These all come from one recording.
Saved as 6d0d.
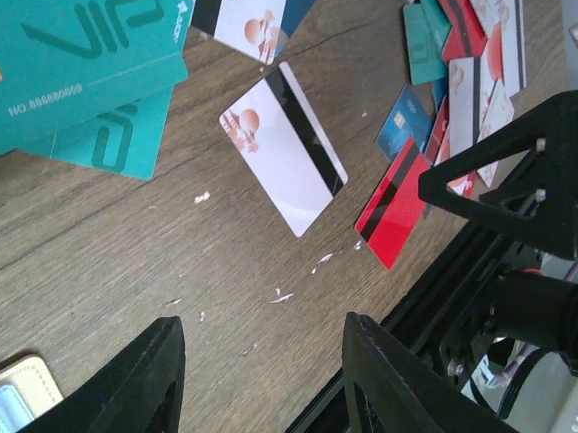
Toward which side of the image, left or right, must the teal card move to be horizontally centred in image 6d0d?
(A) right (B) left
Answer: A
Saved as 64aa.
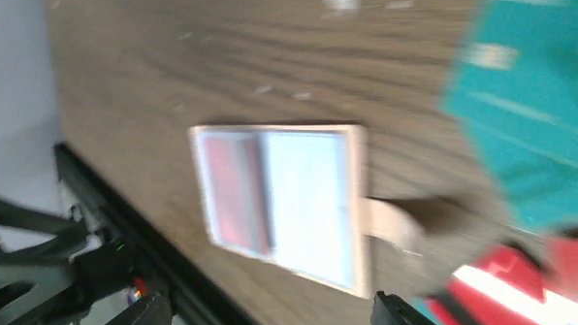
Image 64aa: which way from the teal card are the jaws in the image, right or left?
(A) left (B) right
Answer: A
